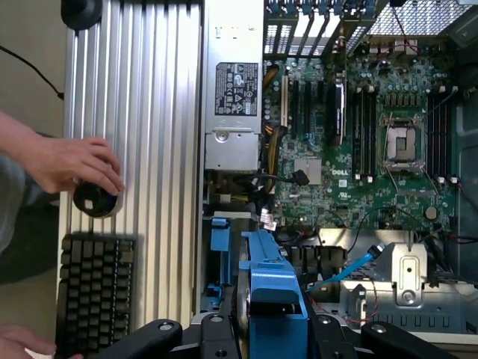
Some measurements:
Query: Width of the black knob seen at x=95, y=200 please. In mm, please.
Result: It measures about 66 millimetres.
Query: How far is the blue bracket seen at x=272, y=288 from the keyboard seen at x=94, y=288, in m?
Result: roughly 0.480 metres
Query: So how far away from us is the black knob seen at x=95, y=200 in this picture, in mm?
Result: I'd say 475 millimetres.
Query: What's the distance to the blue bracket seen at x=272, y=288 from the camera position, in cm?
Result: Close to 10.3 centimetres.
